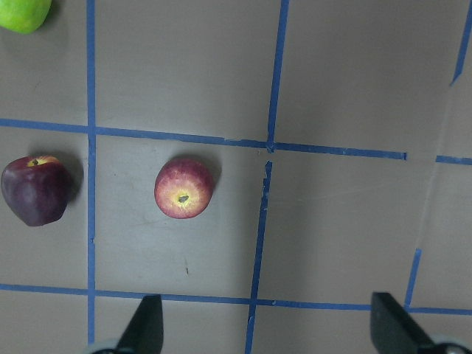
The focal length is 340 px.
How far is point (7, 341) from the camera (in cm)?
51.8
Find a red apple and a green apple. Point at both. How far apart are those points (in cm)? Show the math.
Red apple: pixel (37, 184), depth ≈ 40.4 cm
Green apple: pixel (22, 16), depth ≈ 36.9 cm
Difference in the image plane ≈ 18.3 cm
Depth difference = 40.4 − 36.9 = 3.5 cm
Total distance = √(difference in the image plane² + depth difference²) = √(18.3² + 3.5²) = 18.6 cm
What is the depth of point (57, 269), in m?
0.497
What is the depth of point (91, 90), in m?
0.444
